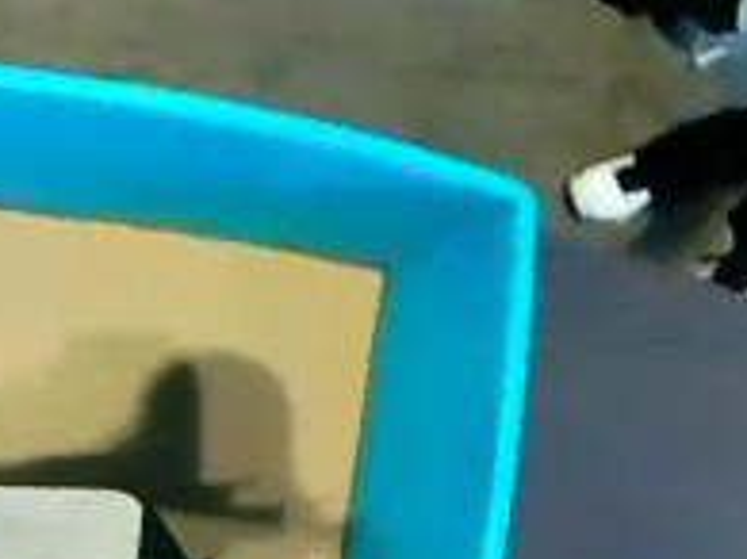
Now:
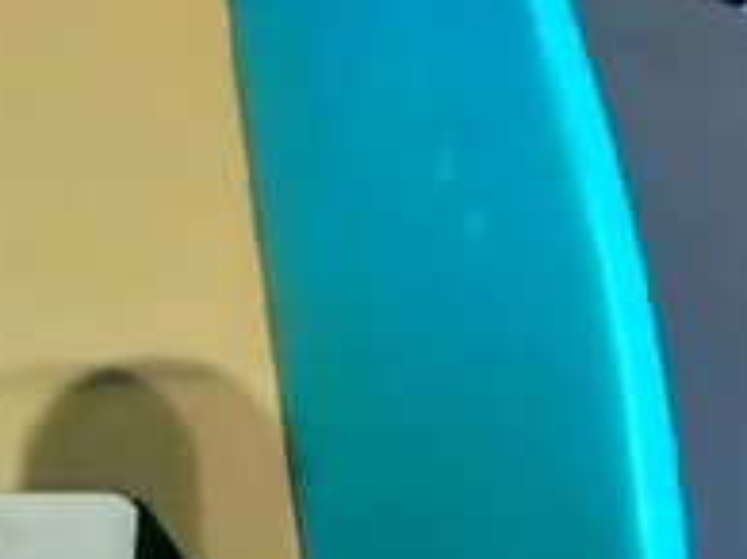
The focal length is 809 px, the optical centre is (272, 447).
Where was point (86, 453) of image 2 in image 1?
[227, 552]
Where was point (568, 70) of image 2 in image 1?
[493, 518]
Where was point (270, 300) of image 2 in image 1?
[351, 490]
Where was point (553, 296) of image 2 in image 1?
out of view
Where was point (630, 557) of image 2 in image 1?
out of view
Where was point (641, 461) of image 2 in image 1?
out of view
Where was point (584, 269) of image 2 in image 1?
out of view
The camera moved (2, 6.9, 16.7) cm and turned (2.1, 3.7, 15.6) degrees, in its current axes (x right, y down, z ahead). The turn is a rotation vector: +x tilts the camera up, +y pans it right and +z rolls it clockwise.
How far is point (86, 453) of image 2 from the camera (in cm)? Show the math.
In image 1: (227, 552)
Lens distortion: small
With the camera's turn undone = (227, 552) rotated by (-2.1, -3.7, -15.6) degrees = (209, 598)
Shift in y = 598 - 453 = 145 px
Pixels from centre = 598 - 447 = 151 px
Depth = (focal length * move down - pixels from centre * move ahead) / shift = (809 * 6.9 - 151 * 16.7) / 145 = (5582.1 - 2521.7) / 145 = 3060.4 / 145 = 21.1 cm
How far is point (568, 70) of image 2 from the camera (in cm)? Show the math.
In image 1: (493, 518)
Lens distortion: too large to triangulate
Estimated depth ~ 10.1 cm
